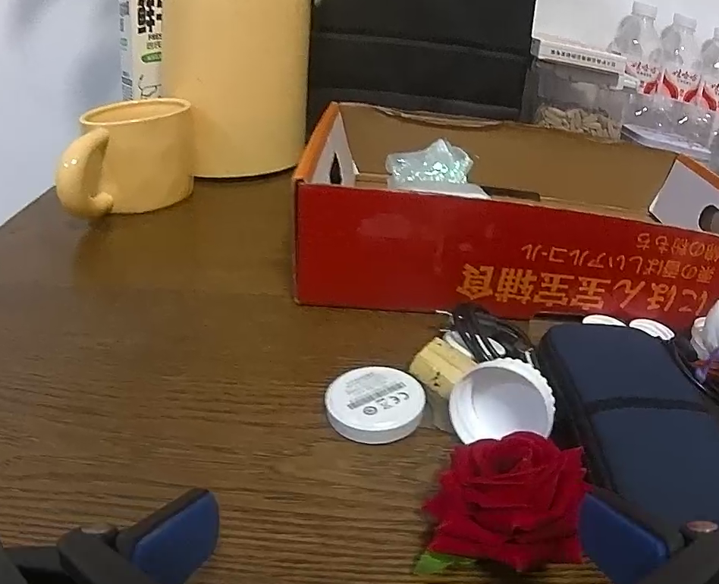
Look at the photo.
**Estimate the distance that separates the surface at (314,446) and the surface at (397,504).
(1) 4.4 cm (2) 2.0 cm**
1

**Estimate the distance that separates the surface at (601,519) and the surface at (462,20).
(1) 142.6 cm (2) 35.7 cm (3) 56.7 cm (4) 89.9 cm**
3

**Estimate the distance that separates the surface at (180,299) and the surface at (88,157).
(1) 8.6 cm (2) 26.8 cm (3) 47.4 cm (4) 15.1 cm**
4

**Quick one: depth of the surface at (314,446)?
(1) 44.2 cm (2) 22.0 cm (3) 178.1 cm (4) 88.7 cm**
2

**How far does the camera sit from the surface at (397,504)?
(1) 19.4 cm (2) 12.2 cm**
1

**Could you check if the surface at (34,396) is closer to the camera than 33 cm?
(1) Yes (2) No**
1

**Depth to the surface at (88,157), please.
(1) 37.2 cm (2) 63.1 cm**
1

